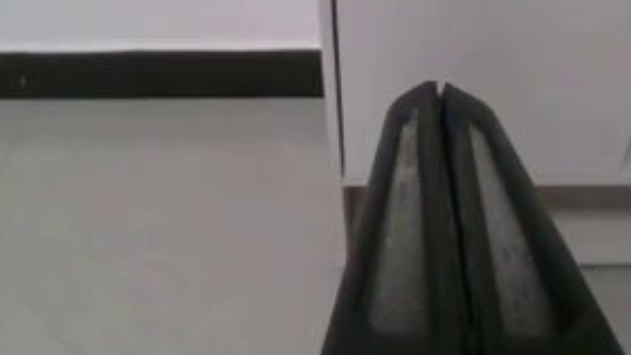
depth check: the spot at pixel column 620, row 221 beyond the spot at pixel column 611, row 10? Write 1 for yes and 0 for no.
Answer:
1
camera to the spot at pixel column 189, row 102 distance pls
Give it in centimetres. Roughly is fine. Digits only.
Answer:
75
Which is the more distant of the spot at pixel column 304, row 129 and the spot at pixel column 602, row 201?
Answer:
spot at pixel column 304, row 129
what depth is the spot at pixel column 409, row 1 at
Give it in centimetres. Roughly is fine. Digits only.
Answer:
41
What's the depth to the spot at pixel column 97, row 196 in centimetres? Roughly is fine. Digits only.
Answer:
69
